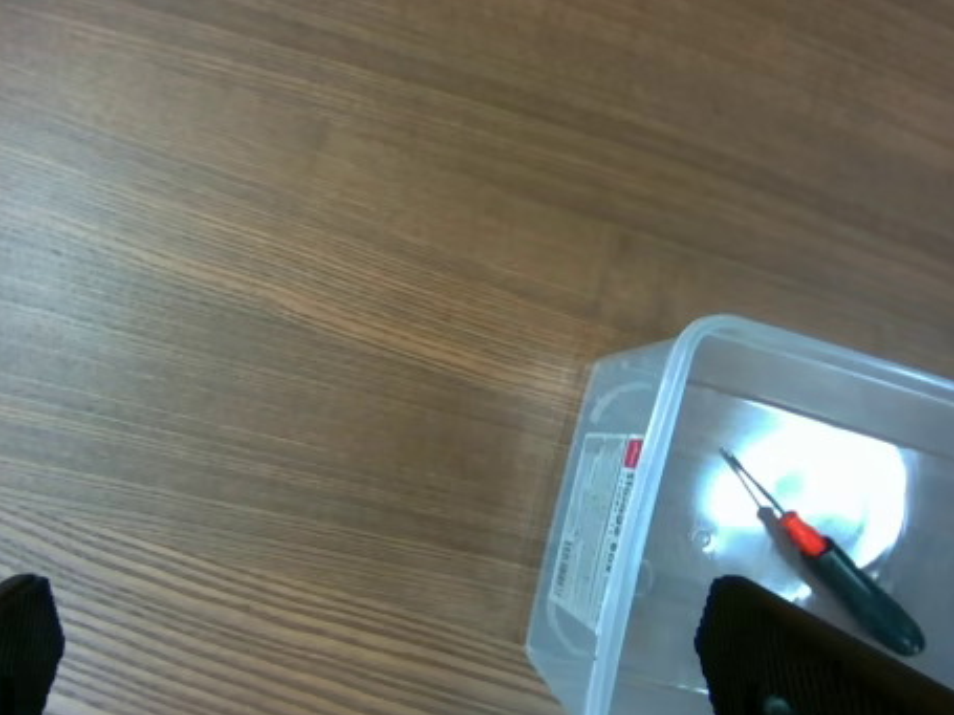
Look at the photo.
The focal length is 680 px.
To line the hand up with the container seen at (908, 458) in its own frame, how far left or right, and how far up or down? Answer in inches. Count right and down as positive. (11.7, 5.5)
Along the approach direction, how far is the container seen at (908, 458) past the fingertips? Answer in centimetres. 25.1
